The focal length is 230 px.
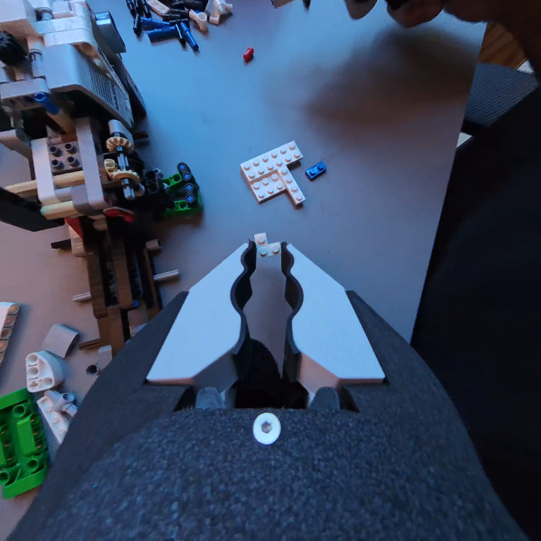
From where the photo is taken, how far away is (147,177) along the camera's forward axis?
0.141m

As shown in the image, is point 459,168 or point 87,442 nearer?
point 87,442

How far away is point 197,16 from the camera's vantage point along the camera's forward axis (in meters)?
0.192

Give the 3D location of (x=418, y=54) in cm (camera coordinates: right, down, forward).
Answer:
(13.9, -20.2, 21.3)

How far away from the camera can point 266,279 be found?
0.169 m

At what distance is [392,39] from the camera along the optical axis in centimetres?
21.3

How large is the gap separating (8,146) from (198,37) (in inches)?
6.93

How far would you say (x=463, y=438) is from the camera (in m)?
0.052

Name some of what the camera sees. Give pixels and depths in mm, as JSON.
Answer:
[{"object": "white plate assembly", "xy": [275, 172], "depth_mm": 179}, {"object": "table", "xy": [366, 234], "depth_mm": 181}, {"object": "small white L-shaped plate", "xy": [265, 245], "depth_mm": 150}]

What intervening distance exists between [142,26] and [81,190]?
181 millimetres

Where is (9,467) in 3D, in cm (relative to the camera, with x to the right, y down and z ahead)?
(-15.6, 11.8, 13.5)

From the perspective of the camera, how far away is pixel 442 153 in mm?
197

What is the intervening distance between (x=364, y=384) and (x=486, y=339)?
135 mm

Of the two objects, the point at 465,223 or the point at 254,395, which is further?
the point at 465,223

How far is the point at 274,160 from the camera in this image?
7.02 inches

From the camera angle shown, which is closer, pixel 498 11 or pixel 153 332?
pixel 153 332

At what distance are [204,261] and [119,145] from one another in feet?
0.272

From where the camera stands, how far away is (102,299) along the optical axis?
0.451 ft
